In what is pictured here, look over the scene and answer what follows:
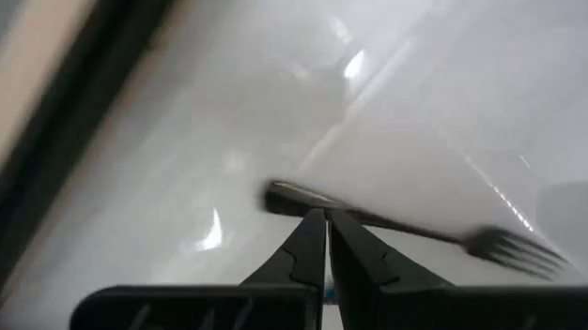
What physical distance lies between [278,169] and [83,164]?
0.089m

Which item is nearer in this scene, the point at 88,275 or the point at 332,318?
the point at 88,275

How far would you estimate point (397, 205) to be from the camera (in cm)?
17.4

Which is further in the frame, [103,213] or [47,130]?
[103,213]

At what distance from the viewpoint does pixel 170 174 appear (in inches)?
5.77

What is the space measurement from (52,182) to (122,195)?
2.8 cm

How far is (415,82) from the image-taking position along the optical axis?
14.7cm

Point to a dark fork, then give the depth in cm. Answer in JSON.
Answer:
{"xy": [409, 227], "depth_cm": 18.2}

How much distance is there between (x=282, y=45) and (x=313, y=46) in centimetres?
1.4

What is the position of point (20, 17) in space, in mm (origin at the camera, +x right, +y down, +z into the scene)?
(-98, -53, 111)

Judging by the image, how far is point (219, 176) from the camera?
0.151m

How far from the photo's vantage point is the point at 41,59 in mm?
114

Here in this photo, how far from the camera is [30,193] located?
13.4cm

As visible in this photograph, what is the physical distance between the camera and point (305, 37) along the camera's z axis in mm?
132

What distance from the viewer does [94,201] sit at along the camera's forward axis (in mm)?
146

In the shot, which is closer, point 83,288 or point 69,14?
point 69,14

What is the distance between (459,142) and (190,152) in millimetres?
141

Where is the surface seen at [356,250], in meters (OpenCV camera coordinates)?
(0.015, 0.021, 0.072)
